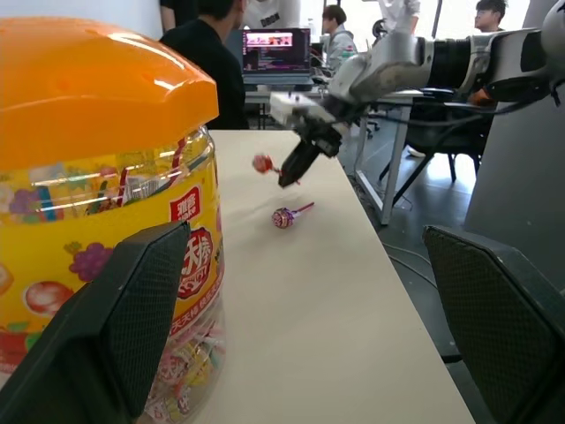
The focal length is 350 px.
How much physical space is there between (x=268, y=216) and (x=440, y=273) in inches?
15.32

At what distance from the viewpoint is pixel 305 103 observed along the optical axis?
441mm

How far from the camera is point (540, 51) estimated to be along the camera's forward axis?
0.335 meters

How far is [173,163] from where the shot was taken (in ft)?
0.469

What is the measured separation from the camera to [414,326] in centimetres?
31.0

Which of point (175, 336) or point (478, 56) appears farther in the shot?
point (478, 56)

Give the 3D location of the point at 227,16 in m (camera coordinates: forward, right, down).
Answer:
(1.050, -0.166, -0.598)

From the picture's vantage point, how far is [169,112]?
13.3 centimetres

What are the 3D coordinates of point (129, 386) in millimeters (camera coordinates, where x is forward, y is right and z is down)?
(64, -28, 32)

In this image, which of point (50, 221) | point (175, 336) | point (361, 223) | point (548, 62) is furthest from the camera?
point (361, 223)

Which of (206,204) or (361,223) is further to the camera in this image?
(361,223)

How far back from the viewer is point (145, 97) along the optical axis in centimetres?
12.6

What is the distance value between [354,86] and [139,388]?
1.381ft

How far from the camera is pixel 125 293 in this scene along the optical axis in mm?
62

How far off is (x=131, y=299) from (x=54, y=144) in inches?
3.12

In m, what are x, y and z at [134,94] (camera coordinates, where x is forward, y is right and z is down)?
(0.125, -0.053, -0.043)

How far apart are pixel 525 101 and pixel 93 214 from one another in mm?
439

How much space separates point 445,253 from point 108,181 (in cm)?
11.6

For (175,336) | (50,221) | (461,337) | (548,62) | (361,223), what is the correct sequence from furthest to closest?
(361,223), (548,62), (175,336), (50,221), (461,337)

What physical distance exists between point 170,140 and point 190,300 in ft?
0.283

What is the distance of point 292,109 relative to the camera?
439mm

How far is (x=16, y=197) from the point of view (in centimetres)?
12.0

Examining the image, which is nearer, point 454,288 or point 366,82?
point 454,288
